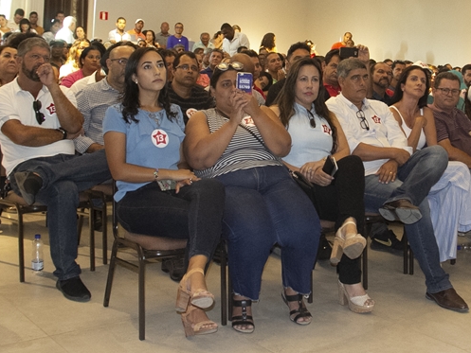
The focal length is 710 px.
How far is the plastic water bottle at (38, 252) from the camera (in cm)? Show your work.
Edges: (37, 233), (37, 271)
Real size ~ 18.8 cm
Apparent size = 271 - 233 = 38 px
Depth = focal length * real size / apparent size = 710 * 18.8 / 38 = 351.3 cm
